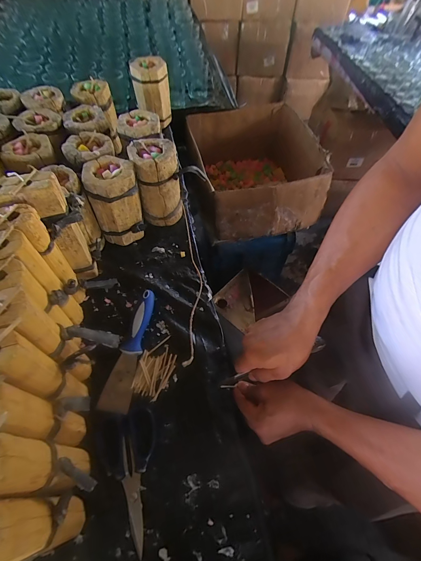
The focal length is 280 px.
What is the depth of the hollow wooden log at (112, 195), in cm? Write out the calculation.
Opposite edges: (101, 156), (130, 244)
True size ≈ 18.6 cm
Size in the image = sqrt((130 - 101)^2 + (244 - 156)^2) = 93 px
Distance = focal length * true size / size in the image = 280 * 18.6 / 93 = 56.0 cm
